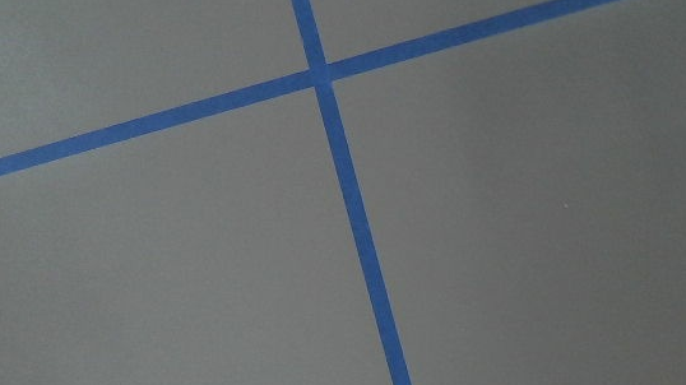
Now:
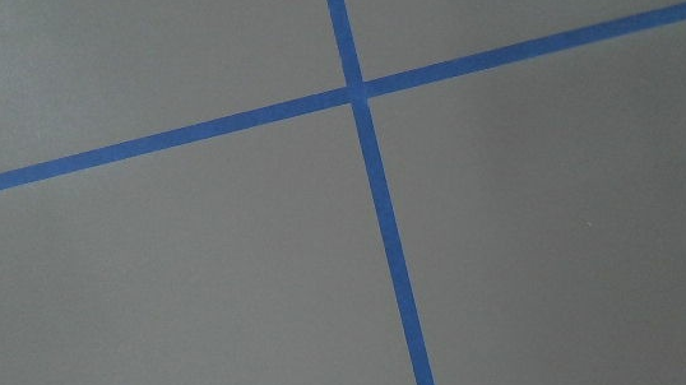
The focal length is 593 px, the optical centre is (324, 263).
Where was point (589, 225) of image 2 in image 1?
[566, 207]
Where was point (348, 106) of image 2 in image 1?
[312, 90]
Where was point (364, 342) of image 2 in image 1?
[335, 336]
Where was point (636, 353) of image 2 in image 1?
[618, 339]
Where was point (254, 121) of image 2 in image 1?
[213, 109]
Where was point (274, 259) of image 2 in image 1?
[240, 253]
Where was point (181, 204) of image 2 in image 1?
[141, 199]
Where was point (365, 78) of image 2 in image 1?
[328, 60]
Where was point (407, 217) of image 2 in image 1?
[376, 205]
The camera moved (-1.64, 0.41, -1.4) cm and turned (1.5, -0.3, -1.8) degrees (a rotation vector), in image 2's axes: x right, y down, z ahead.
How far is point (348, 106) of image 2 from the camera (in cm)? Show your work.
Same point in image 1: (312, 90)
Lens distortion: small
Corrected for the turn = (312, 90) rotated by (-1.5, 0.3, 1.8) degrees = (320, 106)
Parallax in x = 320 − 348 = -28 px
Pixels from centre = 320 − 324 = -4 px
Depth = (focal length × move right − pixels from centre × move ahead) / parallax = (593 × (-1.64) − (-4) × (-1.4)) / (-28) = (-972.52 − 5.6) / (-28) = -978.12 / (-28) = 34.9 cm
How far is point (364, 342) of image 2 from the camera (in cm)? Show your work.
Same point in image 1: (335, 336)
Lens distortion: small
Corrected for the turn = (335, 336) rotated by (-1.5, 0.3, 1.8) degrees = (336, 352)
Parallax in x = 336 − 364 = -28 px
Pixels from centre = 336 − 324 = 12 px
Depth = (focal length × move right − pixels from centre × move ahead) / parallax = (593 × (-1.64) − 12 × (-1.4)) / (-28) = (-972.52 − (-16.8)) / (-28) = -955.72 / (-28) = 34.1 cm
